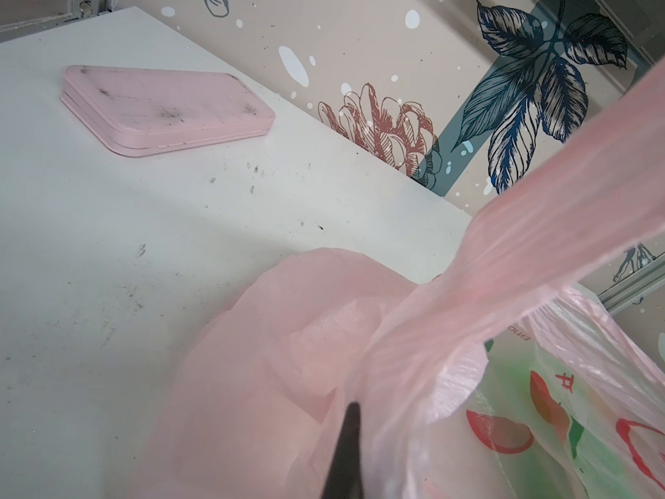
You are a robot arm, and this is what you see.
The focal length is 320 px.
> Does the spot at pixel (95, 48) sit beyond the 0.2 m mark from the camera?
Yes
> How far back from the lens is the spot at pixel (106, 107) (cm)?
28.3 cm from the camera.
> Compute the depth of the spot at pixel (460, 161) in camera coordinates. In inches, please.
Close to 24.2 in.
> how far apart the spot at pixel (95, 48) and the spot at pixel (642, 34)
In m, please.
Around 0.623 m.
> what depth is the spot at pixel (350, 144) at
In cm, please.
Its depth is about 57.0 cm.
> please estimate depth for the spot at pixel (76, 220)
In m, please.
About 0.245 m.
